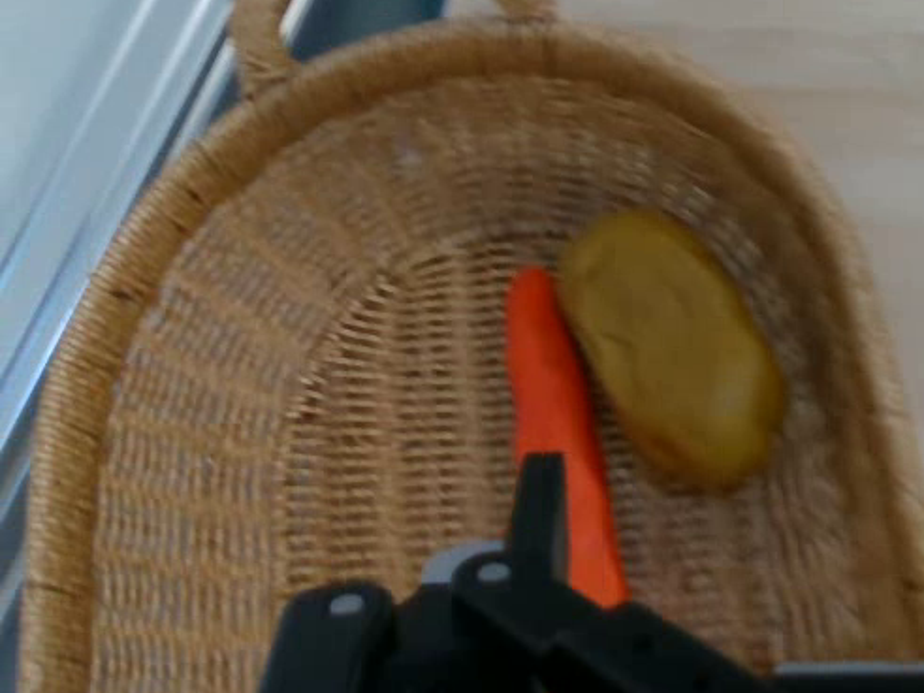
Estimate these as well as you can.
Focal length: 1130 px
Based on the photo, the length of the yellow-brown potato near (680, 354) is estimated at 0.09 m.
The width of the yellow-brown potato near (680, 354) is 0.05 m.
The distance from the wicker basket near (273, 419) to the carrot near (554, 420) is 0.12 m.
Of the two, the yellow-brown potato near (680, 354) and the wicker basket near (273, 419), the farther is the wicker basket.
